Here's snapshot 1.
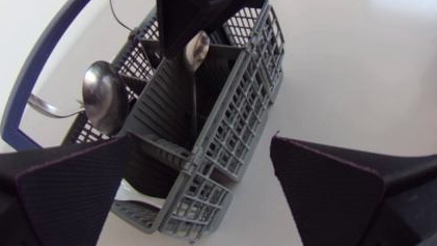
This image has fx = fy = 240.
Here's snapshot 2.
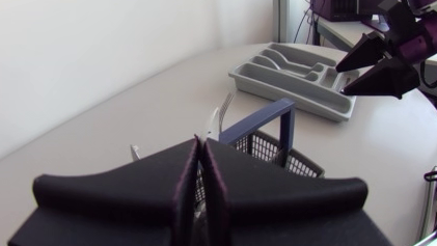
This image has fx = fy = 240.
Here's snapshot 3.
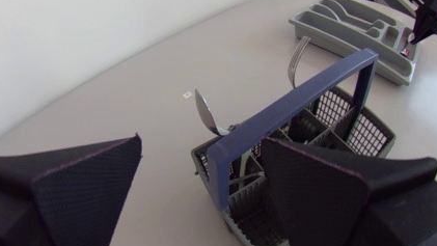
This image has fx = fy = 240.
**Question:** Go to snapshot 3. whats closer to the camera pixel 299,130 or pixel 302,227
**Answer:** pixel 302,227

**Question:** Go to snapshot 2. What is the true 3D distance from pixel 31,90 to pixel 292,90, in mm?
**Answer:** approx. 750 mm

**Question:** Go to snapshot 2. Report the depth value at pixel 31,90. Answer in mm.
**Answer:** approx. 507 mm

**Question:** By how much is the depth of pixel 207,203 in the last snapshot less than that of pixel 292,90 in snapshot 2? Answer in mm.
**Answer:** 297 mm

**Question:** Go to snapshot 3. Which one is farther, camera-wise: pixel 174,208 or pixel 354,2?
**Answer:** pixel 354,2

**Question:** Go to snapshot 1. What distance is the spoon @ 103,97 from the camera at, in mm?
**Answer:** approx. 131 mm

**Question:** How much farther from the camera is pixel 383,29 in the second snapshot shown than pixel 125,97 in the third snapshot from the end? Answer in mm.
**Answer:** 884 mm

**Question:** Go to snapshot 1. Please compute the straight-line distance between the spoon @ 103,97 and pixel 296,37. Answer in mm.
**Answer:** approx. 276 mm

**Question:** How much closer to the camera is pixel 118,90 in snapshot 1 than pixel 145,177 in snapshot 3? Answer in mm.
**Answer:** 253 mm

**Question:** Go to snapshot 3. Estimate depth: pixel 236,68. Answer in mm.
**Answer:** approx. 548 mm

